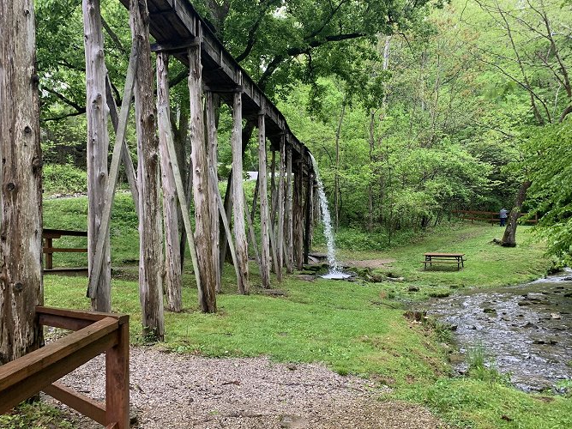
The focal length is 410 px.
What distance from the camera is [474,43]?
21672 millimetres

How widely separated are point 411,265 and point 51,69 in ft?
49.2

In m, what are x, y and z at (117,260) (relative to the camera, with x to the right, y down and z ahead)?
(-5.14, 1.40, 12.51)

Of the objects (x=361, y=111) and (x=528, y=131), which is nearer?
(x=528, y=131)

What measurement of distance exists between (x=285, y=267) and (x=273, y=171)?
3871 millimetres

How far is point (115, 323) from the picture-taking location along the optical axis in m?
2.18

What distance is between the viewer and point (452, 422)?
132 inches

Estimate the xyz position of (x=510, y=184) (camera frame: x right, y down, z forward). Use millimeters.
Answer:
(17118, -2256, 31398)

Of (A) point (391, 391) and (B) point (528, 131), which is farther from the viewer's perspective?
(B) point (528, 131)

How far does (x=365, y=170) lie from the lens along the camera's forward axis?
21.8m

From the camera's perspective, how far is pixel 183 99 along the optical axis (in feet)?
39.3

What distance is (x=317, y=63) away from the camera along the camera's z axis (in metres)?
13.3

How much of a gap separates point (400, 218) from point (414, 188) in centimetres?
302

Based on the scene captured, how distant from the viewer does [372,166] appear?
21827 millimetres

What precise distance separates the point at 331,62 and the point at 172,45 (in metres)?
7.88

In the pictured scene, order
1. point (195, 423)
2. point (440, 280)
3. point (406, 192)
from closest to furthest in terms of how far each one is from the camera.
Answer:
point (195, 423), point (440, 280), point (406, 192)

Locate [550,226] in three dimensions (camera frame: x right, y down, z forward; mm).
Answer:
(4853, 227, 7551)

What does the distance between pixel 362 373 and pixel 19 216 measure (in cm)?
384

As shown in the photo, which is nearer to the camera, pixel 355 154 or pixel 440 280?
pixel 440 280

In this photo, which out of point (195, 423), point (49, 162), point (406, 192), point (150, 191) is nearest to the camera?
point (195, 423)

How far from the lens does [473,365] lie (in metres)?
6.02

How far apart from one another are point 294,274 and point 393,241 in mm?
11627

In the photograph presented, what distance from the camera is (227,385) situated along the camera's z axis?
13.3 feet
